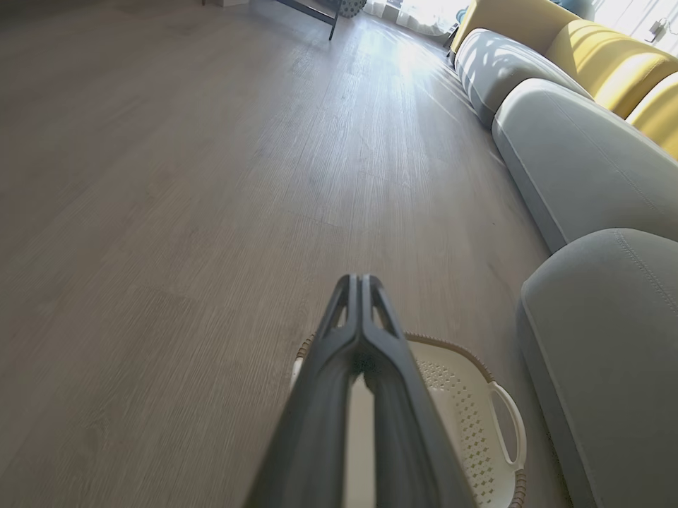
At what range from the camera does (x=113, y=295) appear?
0.594 metres

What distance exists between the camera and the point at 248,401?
0.532m

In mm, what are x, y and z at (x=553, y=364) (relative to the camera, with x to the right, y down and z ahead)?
(375, 195, 580)

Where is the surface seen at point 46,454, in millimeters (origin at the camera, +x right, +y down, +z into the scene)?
(-346, 237, 428)

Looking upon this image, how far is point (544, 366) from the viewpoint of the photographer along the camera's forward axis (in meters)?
0.608

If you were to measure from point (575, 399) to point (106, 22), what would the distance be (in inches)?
72.46

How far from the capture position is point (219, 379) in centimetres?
54.3

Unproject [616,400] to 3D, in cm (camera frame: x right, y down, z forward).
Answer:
(39.2, 20.9, 45.5)

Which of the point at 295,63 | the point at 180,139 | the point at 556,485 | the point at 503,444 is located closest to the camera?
the point at 503,444

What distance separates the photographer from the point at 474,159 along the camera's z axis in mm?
1454

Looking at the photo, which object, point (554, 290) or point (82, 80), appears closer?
point (554, 290)

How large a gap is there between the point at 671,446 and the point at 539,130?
3.840 feet

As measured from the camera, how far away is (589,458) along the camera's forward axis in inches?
18.54

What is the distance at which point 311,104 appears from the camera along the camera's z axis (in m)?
1.348

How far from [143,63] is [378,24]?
243.1cm

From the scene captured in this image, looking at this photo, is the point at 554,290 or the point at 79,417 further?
the point at 554,290

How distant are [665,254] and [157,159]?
1058 millimetres

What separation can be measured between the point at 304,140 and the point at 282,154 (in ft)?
0.428

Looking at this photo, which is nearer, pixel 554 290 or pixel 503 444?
pixel 503 444

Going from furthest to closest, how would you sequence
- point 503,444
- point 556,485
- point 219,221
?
point 219,221, point 556,485, point 503,444

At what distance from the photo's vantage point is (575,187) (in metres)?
0.976

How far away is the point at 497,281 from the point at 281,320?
0.601 metres

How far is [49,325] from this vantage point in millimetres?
537
